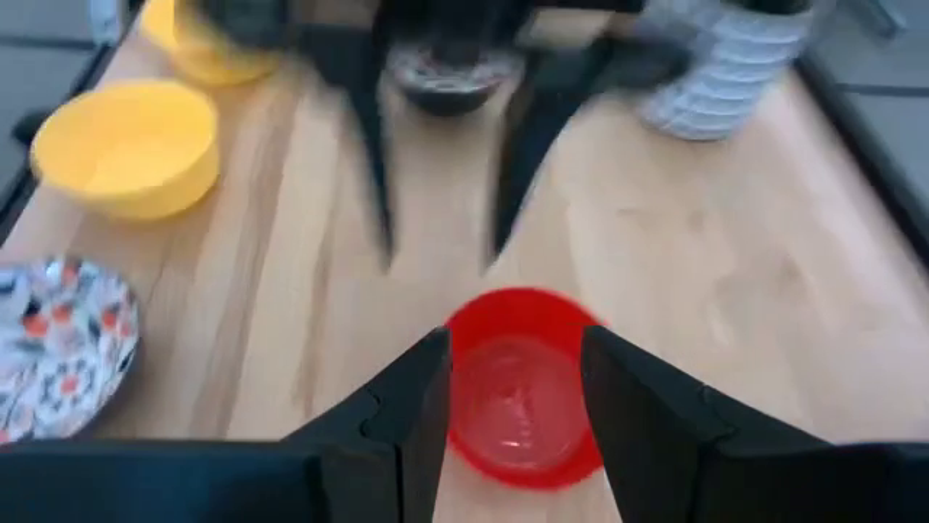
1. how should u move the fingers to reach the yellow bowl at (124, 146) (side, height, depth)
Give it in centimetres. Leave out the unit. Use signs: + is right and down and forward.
-28.5, -1.4, +28.4
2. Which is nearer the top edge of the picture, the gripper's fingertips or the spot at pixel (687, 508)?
the gripper's fingertips
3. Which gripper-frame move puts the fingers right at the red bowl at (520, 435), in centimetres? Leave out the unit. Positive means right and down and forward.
+2.0, +13.4, +12.6
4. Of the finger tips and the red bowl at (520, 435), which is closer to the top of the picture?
the finger tips
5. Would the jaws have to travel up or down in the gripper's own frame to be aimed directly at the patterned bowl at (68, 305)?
down
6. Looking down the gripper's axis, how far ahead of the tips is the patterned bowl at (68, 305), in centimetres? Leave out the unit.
16.0
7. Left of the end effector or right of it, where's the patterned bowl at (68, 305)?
left
